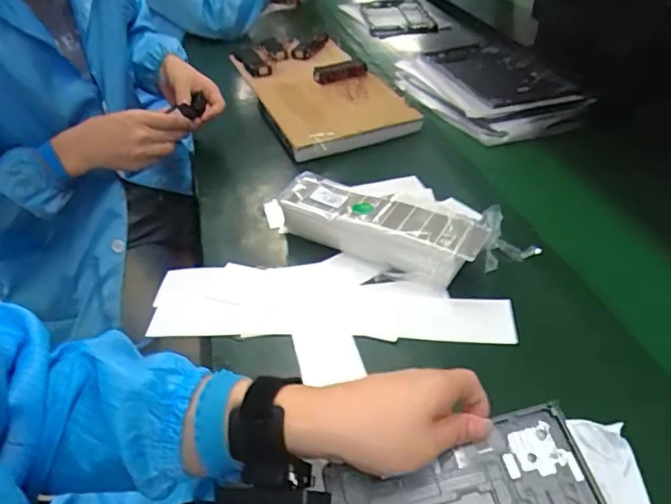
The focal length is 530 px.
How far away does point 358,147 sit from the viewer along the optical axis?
0.813 meters

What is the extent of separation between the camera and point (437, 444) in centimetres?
33.4

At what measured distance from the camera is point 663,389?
447 millimetres

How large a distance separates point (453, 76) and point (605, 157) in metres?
0.289

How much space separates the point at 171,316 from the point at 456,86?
0.630 m

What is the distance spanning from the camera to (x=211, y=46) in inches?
49.47

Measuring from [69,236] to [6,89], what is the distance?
249 millimetres

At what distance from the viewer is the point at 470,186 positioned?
0.745 meters

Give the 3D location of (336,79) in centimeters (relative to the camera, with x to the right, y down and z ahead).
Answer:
(0.2, -31.5, 97.0)

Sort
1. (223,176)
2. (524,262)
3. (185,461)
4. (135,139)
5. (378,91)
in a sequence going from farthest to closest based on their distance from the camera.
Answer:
(378,91) > (223,176) > (135,139) > (524,262) > (185,461)

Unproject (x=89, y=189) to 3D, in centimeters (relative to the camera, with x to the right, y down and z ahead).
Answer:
(-39.5, -10.0, 85.4)

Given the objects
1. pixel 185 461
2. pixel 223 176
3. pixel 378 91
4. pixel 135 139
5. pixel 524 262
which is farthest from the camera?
pixel 378 91

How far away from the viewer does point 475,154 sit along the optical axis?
816 millimetres

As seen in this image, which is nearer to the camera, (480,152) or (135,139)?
(135,139)

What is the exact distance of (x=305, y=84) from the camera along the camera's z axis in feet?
3.344

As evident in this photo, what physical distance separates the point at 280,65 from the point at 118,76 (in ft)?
1.246

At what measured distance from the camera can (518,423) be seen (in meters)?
0.367

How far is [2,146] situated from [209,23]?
69.4cm

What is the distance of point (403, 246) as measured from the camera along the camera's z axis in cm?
57.2

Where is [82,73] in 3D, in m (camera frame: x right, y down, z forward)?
(-0.383, -0.270, 0.805)

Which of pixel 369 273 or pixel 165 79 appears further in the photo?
pixel 165 79

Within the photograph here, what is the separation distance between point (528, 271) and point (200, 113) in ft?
1.700

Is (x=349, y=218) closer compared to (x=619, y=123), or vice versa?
(x=349, y=218)
